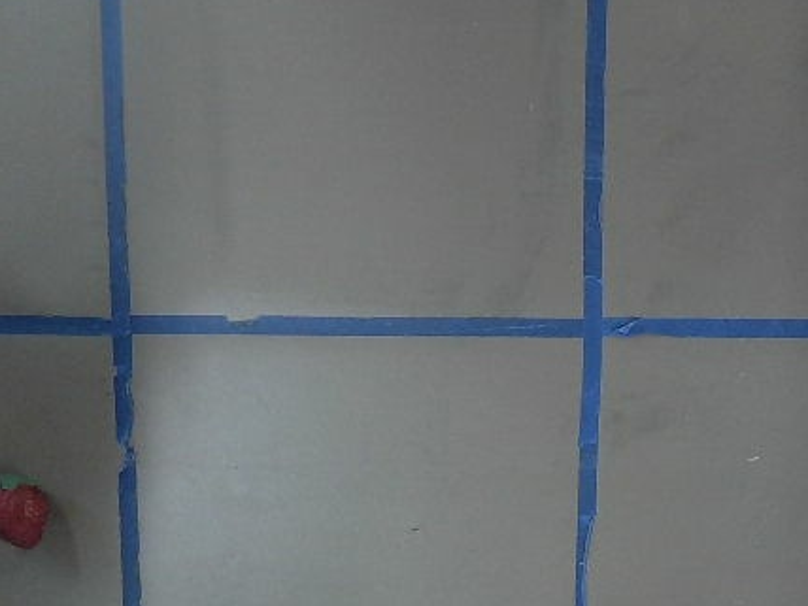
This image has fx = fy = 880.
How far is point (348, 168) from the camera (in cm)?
44.2
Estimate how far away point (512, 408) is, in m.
0.461
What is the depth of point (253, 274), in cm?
44.8
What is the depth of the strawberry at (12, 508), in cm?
42.6
